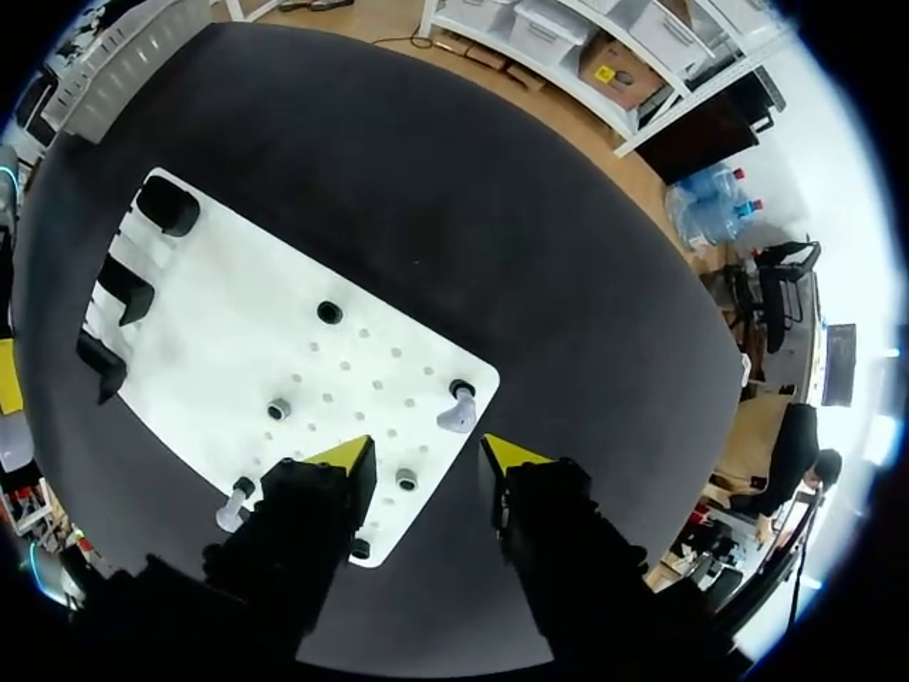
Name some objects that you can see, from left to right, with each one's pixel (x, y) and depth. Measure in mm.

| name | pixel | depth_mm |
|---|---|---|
| white perforated board | [249, 354] | 142 |
| gray plastic knob | [462, 418] | 126 |

